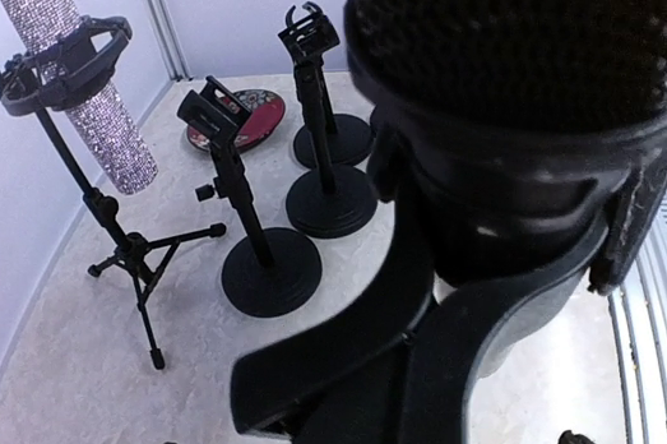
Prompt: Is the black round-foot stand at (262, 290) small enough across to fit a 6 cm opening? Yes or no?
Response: No.

